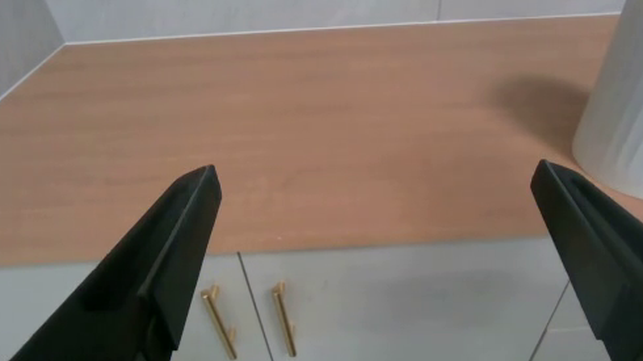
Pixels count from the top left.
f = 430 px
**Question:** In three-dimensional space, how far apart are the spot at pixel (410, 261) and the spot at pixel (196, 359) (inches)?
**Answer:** 13.4 in.

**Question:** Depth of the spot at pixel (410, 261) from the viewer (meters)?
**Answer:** 0.430 m.

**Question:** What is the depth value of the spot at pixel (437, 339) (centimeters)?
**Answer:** 56.3 cm.

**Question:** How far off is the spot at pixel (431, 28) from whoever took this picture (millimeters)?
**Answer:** 825 mm.

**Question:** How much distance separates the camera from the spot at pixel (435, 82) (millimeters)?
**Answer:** 647 mm.

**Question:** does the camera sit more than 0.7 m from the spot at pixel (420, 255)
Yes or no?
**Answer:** No.

